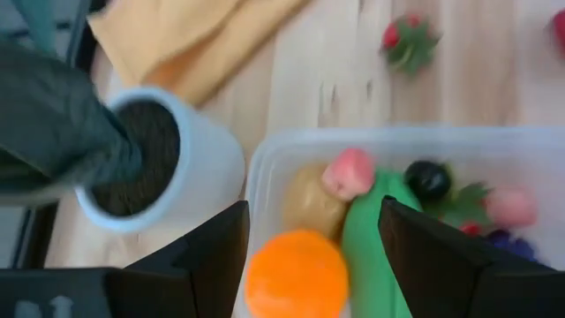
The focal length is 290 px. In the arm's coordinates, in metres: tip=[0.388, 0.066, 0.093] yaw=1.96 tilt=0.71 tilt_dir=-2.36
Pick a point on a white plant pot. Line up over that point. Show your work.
White plant pot: at (203, 190)
Spot straight below the gripper: (337, 224)
Error right in the picture: about -0.083 m
Error up in the picture: about 0.023 m
Picture right, in the arm's axes = (cos(yaw), sin(yaw)) = (cos(1.96), sin(1.96)) = (-0.379, 0.925)
Picture up, in the arm's axes = (-sin(yaw), cos(yaw)) = (-0.925, -0.379)
Move = error right * picture right + error up * picture up = -0.083 * (-0.379, 0.925) + 0.023 * (-0.925, -0.379) = (0.010, -0.085) m
Goal = tip + move = (0.388, 0.066) + (0.010, -0.085) = (0.398, -0.019) m
Distance to move = sqrt(0.010^2 + (-0.085)^2) = 0.086 m
Lined up already (within 0.02 m)? 0.086 >= 0.02, so no
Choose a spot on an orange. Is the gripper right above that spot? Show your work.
Orange: at (297, 272)
Spot straight below the gripper: (337, 224)
Error right in the picture: about -0.014 m
Error up in the picture: about -0.024 m
Picture right, in the arm's axes = (cos(yaw), sin(yaw)) = (cos(1.96), sin(1.96)) = (-0.379, 0.925)
Picture up, in the arm's axes = (-sin(yaw), cos(yaw)) = (-0.925, -0.379)
Move = error right * picture right + error up * picture up = -0.014 * (-0.379, 0.925) + (-0.024) * (-0.925, -0.379) = (0.028, -0.004) m
Goal = tip + move = (0.388, 0.066) + (0.028, -0.004) = (0.416, 0.062) m
Distance to move = sqrt(0.028^2 + (-0.004)^2) = 0.028 m
Lined up (within 0.02 m)? 0.028 >= 0.02, so no
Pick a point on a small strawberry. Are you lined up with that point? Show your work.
Small strawberry: at (410, 39)
Spot straight below the gripper: (337, 224)
Error right in the picture: about 0.055 m
Error up in the picture: about 0.116 m
Picture right, in the arm's axes = (cos(yaw), sin(yaw)) = (cos(1.96), sin(1.96)) = (-0.379, 0.925)
Picture up, in the arm's axes = (-sin(yaw), cos(yaw)) = (-0.925, -0.379)
Move = error right * picture right + error up * picture up = 0.055 * (-0.379, 0.925) + 0.116 * (-0.925, -0.379) = (-0.128, 0.007) m
Goal = tip + move = (0.388, 0.066) + (-0.128, 0.007) = (0.260, 0.073) m
Distance to move = sqrt((-0.128)^2 + 0.007^2) = 0.128 m
Lined up (within 0.02 m)? 0.128 >= 0.02, so no
